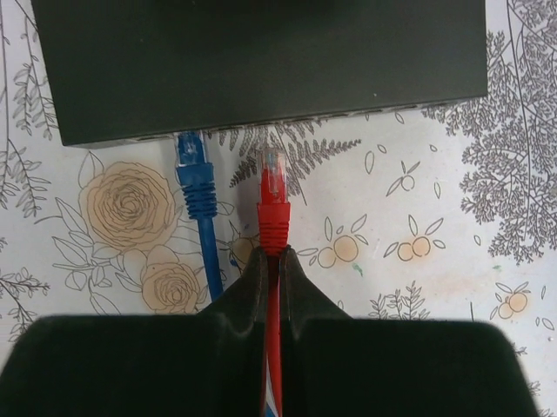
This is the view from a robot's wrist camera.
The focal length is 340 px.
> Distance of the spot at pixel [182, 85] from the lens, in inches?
Its depth is about 4.7 inches.
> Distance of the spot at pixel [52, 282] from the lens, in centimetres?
Roughly 15.1 centimetres.
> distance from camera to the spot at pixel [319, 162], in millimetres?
Somewhere near 153 millimetres.
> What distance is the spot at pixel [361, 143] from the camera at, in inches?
Looks like 6.0 inches.
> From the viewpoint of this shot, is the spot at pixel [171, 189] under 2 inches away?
nope
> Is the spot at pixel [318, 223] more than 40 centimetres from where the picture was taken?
nope
